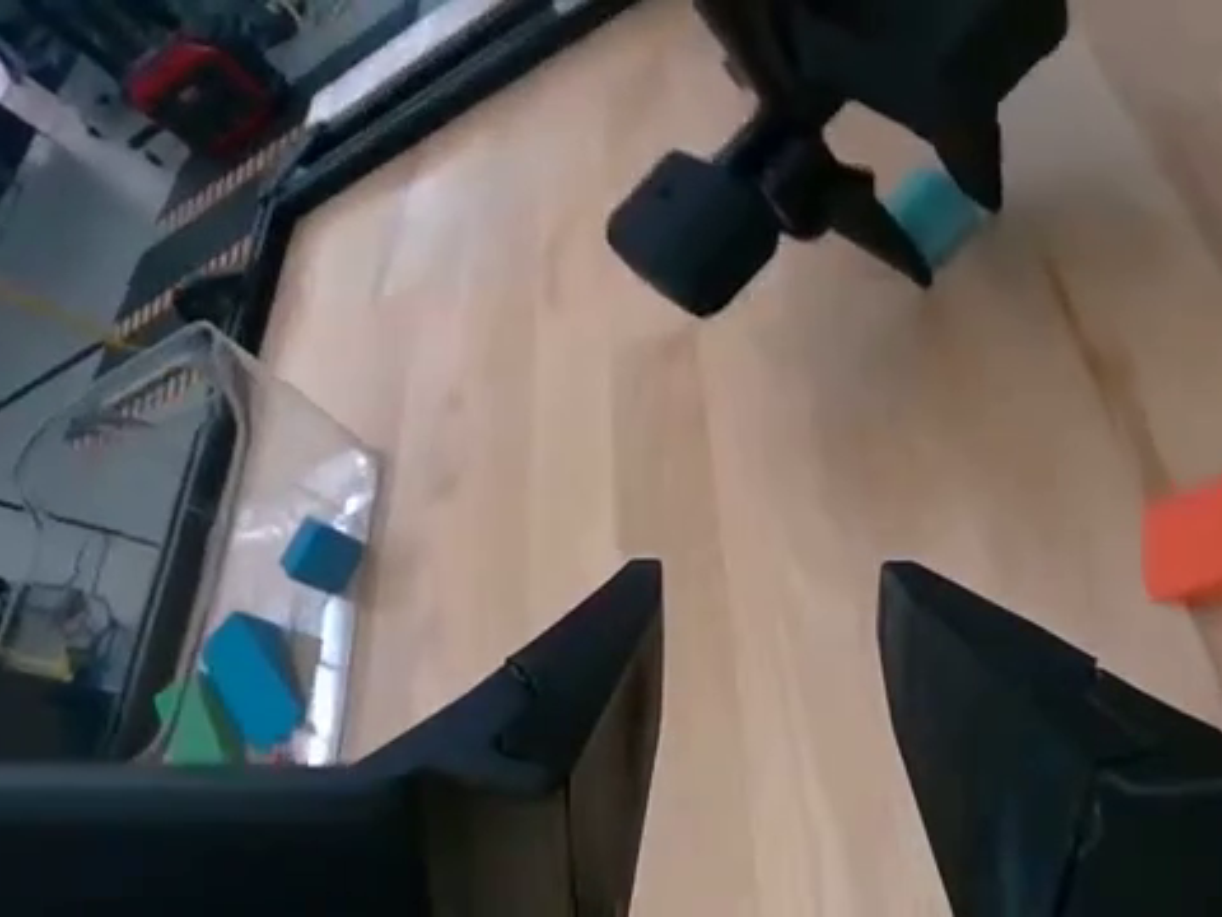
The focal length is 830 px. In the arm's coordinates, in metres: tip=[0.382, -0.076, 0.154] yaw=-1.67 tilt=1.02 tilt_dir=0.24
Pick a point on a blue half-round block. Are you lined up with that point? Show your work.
Blue half-round block: at (933, 207)
Where the gripper would land if lowered straight down: (1012, 817)
Error right in the image ~ 0.019 m, after correcting for the viewing angle (in raw pixels, the point is left of the landing spot)
Error up in the image ~ 0.208 m
Image right, in the arm's axes = (cos(yaw), sin(yaw)) = (cos(-1.67), sin(-1.67)) = (-0.099, -0.995)
Image up, in the arm's axes = (-sin(yaw), cos(yaw)) = (0.995, -0.099)
Move = error right * image right + error up * image up = 0.019 * (-0.099, -0.995) + 0.208 * (0.995, -0.099) = (0.205, -0.039) m
New position = tip + move = (0.382, -0.076) + (0.205, -0.039) = (0.587, -0.115) m
Distance to move = sqrt(0.205**2 + (-0.039)**2) = 0.209 m
Lined up (within 0.02 m)? 0.209 >= 0.02, so no
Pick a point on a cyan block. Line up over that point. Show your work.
Cyan block: at (322, 556)
Where the gripper would land if lowered straight down: (1012, 817)
Error right in the image ~ -0.300 m
Error up in the image ~ 0.145 m
Image right, in the arm's axes = (cos(yaw), sin(yaw)) = (cos(-1.67), sin(-1.67)) = (-0.099, -0.995)
Image up, in the arm's axes = (-sin(yaw), cos(yaw)) = (0.995, -0.099)
Move = error right * image right + error up * image up = -0.300 * (-0.099, -0.995) + 0.145 * (0.995, -0.099) = (0.174, 0.284) m
New position = tip + move = (0.382, -0.076) + (0.174, 0.284) = (0.556, 0.208) m
Distance to move = sqrt(0.174**2 + 0.284**2) = 0.333 m
Lined up before the move (within 0.02 m)? 0.333 >= 0.02, so no
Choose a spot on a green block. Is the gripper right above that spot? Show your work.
Green block: at (202, 742)
Where the gripper would land if lowered straight down: (1012, 817)
Error right in the image ~ -0.363 m
Error up in the image ~ 0.063 m
Image right, in the arm's axes = (cos(yaw), sin(yaw)) = (cos(-1.67), sin(-1.67)) = (-0.099, -0.995)
Image up, in the arm's axes = (-sin(yaw), cos(yaw)) = (0.995, -0.099)
Move = error right * image right + error up * image up = -0.363 * (-0.099, -0.995) + 0.063 * (0.995, -0.099) = (0.099, 0.355) m
New position = tip + move = (0.382, -0.076) + (0.099, 0.355) = (0.481, 0.279) m
Distance to move = sqrt(0.099**2 + 0.355**2) = 0.369 m
Lined up (within 0.02 m)? 0.369 >= 0.02, so no
